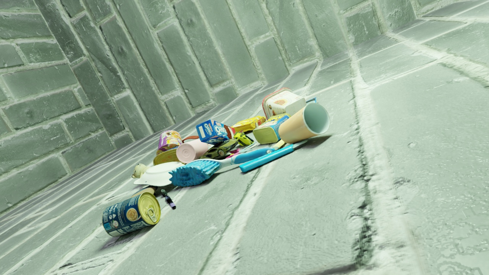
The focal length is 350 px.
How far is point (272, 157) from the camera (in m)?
0.844
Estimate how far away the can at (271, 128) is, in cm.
103.5
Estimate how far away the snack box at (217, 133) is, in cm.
113.7
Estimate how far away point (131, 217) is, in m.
0.763
